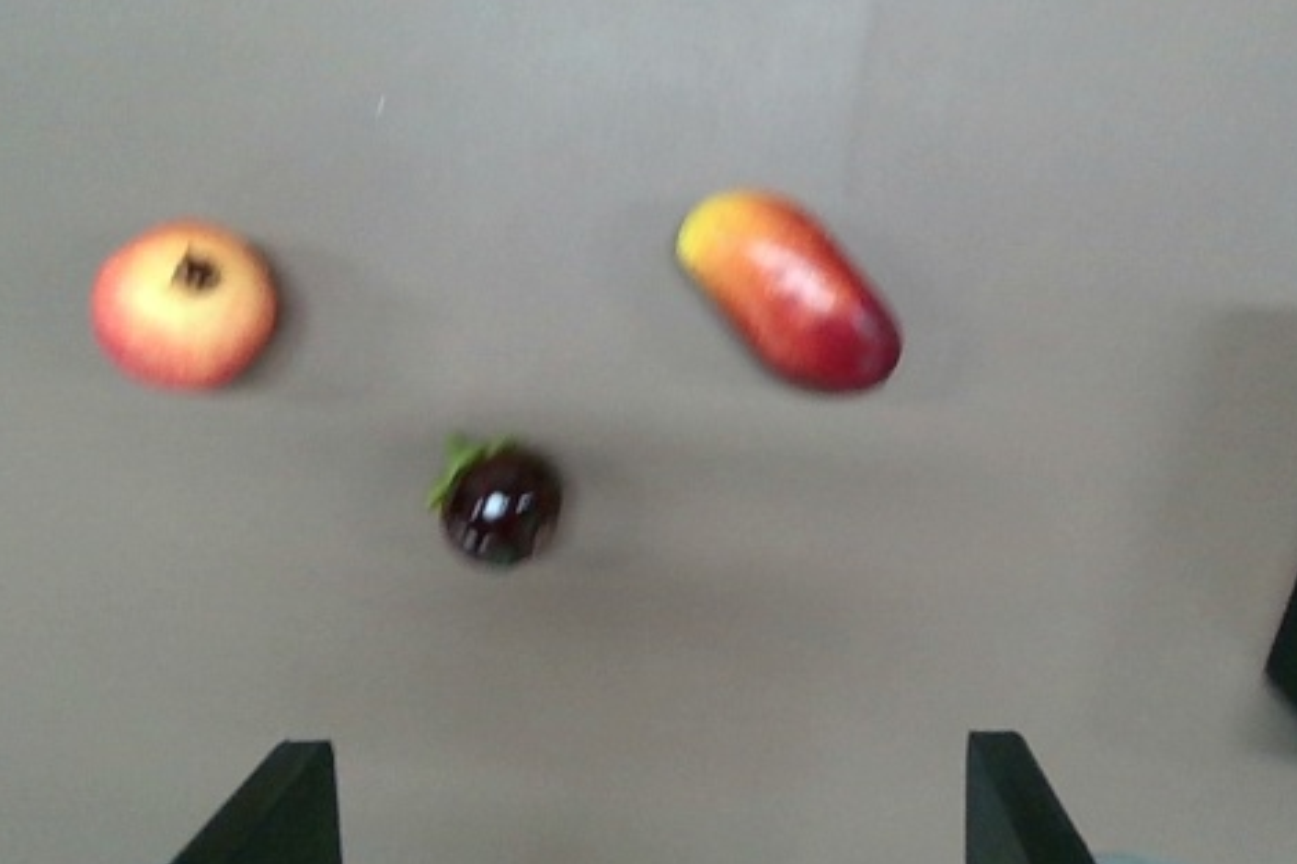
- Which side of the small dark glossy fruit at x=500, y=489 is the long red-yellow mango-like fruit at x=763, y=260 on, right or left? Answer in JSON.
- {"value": "right"}
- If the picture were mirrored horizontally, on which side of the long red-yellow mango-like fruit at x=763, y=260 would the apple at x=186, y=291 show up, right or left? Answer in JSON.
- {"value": "right"}
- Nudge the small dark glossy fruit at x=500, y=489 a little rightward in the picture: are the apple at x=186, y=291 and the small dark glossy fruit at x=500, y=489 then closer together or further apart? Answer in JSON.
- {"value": "further apart"}
